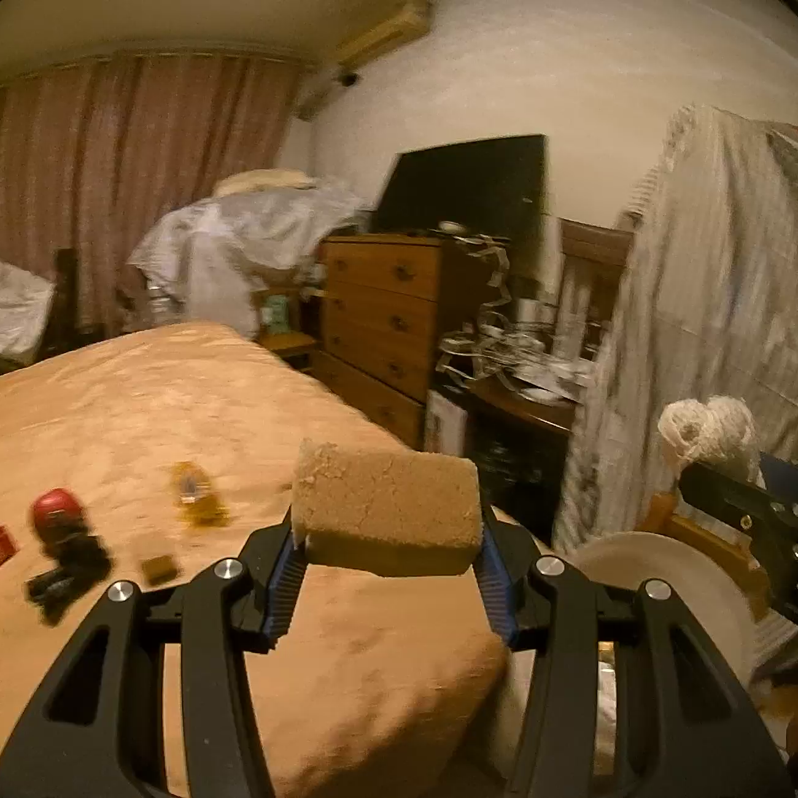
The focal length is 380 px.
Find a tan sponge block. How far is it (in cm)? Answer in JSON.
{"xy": [388, 514], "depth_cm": 9.3}
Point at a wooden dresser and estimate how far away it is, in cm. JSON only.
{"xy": [395, 292], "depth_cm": 144.0}
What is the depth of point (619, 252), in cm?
100.9
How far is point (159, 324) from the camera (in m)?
1.888
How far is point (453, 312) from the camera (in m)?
1.300
